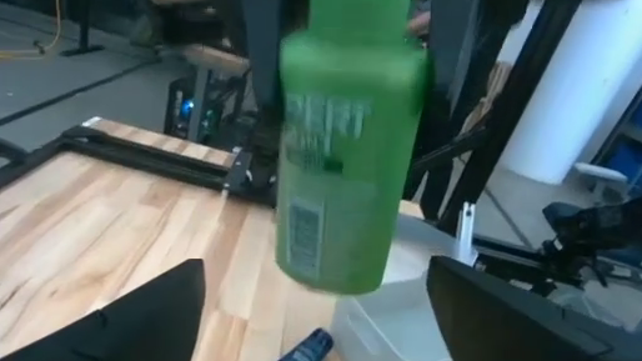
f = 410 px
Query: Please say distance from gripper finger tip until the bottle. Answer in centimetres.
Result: 3.7
